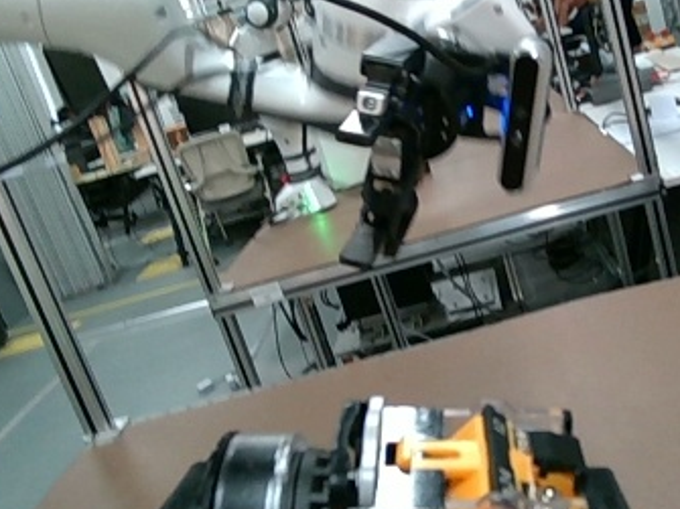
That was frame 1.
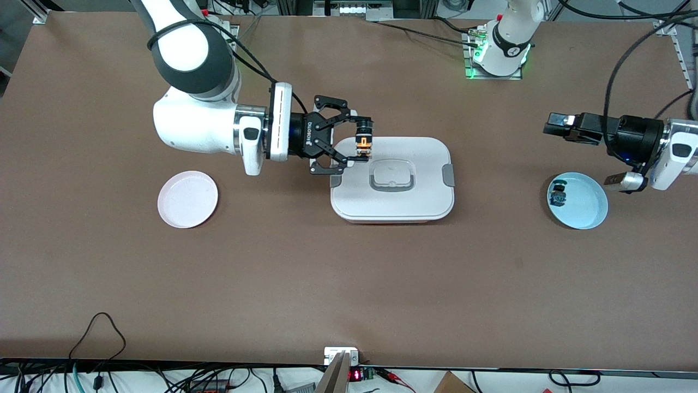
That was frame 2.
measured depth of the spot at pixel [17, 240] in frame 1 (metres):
1.434
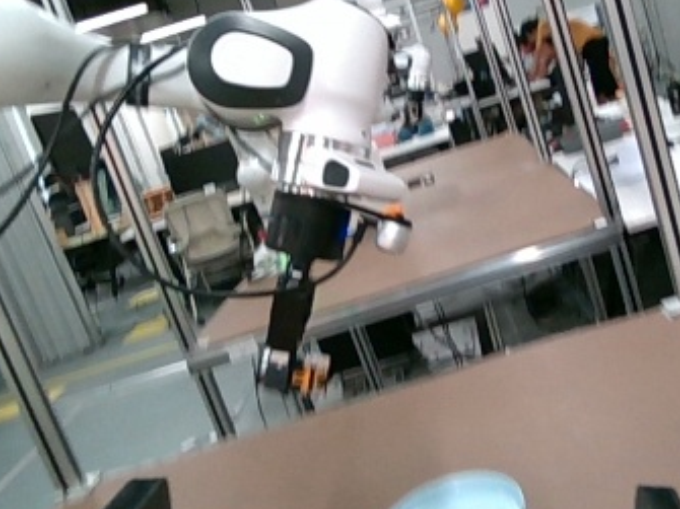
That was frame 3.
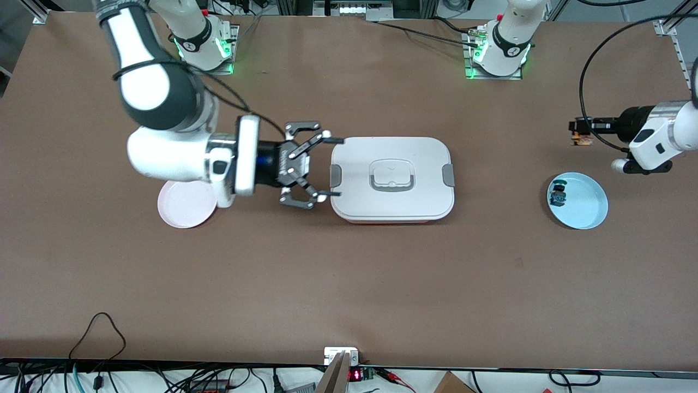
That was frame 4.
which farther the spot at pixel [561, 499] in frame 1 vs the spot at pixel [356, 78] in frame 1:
spot at pixel [356, 78] in frame 1
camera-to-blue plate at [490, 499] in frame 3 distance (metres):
0.959
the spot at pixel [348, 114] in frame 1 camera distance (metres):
0.611
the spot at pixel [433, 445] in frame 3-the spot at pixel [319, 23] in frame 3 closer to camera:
spot at pixel [319, 23] in frame 3
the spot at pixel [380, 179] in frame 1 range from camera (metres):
0.564
